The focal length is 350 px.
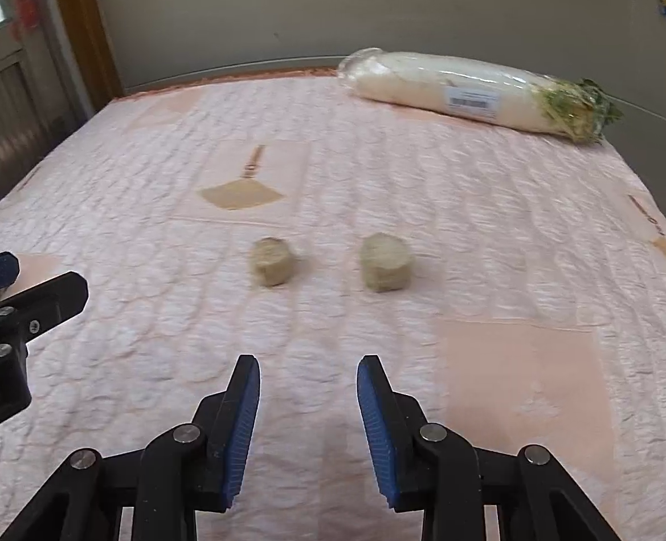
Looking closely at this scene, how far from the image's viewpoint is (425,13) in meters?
0.505

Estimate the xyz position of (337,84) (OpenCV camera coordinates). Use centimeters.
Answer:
(1.1, -26.1, 44.3)

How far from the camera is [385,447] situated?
0.077 m

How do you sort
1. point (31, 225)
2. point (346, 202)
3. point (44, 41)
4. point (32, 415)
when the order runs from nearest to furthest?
point (32, 415) → point (346, 202) → point (31, 225) → point (44, 41)

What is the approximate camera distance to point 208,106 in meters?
0.425

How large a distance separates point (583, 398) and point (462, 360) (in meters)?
0.073

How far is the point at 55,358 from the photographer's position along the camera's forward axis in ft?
0.552

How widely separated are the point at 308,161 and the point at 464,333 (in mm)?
201

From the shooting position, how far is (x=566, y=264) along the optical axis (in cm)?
20.2

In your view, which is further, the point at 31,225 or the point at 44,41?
the point at 44,41

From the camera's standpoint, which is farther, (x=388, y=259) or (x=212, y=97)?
(x=212, y=97)

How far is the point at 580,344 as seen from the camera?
161mm

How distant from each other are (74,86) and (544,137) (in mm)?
878

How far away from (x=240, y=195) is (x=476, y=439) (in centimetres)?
23.7

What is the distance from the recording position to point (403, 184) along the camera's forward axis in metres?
0.269

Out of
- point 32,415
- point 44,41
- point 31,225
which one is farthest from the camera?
point 44,41

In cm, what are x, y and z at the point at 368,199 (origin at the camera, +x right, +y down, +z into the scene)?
(2.7, -5.2, 25.6)

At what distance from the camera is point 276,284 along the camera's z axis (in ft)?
0.669

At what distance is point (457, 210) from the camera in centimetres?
24.4

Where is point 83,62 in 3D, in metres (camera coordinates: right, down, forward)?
(-0.541, -0.474, 0.531)

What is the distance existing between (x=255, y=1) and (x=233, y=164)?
1.565 ft

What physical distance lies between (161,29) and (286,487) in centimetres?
83.2
